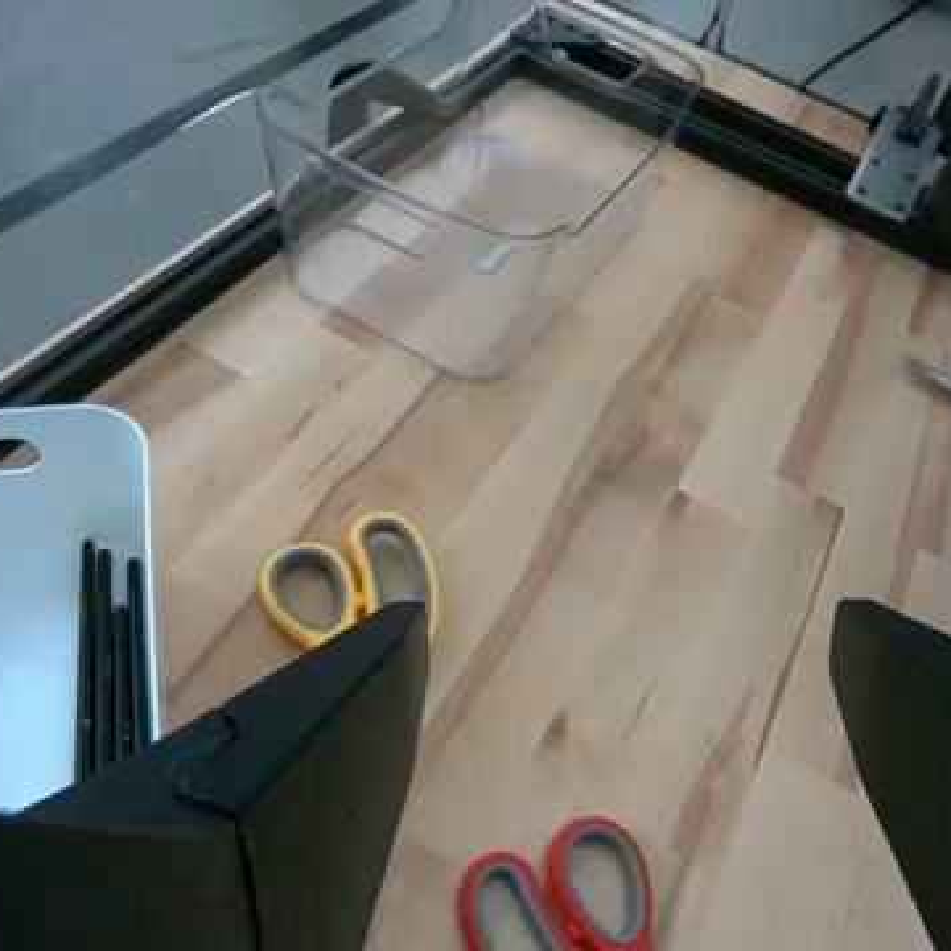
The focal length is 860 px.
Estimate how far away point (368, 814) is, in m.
0.083
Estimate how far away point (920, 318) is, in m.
0.604
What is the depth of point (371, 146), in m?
0.560
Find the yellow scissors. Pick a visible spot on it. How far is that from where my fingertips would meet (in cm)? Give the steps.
Where the fingertips would meet: pixel (638, 634), depth ~ 11.0 cm
Yellow scissors: pixel (384, 542), depth ~ 39.8 cm
Forward = object depth - fingertip depth = 39.8 - 11.0 = 28.8 cm
Right of the fingertips ~ -9.1 cm
Down from the fingertips ~ 0.8 cm
Straight-line distance = sqrt(forward**2 + right**2 + down**2) = sqrt(28.8**2 + (-9.1)**2 + 0.8**2) = 30.2 cm
